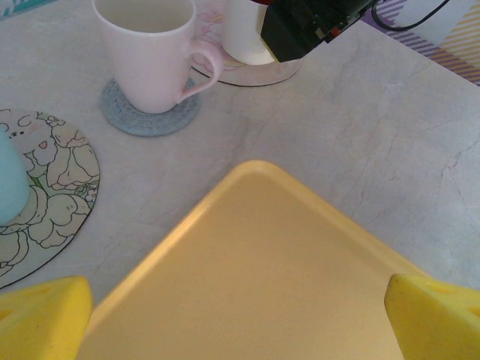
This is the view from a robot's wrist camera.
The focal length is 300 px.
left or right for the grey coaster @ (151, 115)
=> left
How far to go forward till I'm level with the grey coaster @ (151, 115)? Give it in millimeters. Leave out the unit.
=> 242
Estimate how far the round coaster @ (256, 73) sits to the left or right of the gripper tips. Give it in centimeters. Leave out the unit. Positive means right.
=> 2.6
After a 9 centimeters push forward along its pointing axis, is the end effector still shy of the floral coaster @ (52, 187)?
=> yes
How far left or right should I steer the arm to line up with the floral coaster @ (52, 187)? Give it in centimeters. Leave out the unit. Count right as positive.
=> -16.2
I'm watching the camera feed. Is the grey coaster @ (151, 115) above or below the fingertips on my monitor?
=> above
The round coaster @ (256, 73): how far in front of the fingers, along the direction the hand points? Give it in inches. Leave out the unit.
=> 12.9
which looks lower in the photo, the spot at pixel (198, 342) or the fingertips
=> the spot at pixel (198, 342)
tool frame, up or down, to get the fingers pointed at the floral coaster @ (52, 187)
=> down
